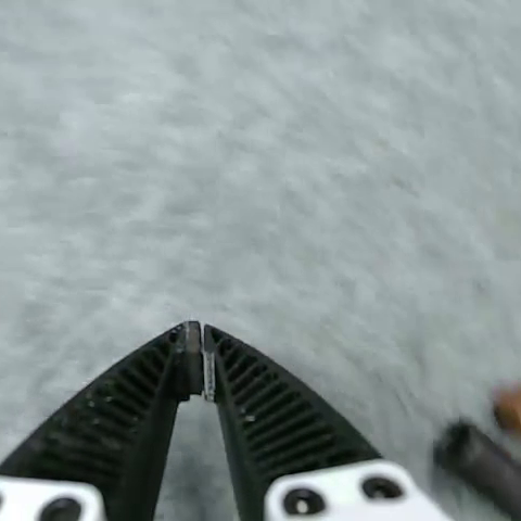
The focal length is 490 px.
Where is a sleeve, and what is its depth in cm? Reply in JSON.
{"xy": [490, 471], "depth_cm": 15.1}
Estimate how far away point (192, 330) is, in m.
0.127
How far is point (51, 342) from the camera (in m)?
0.146
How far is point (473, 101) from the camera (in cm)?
20.1
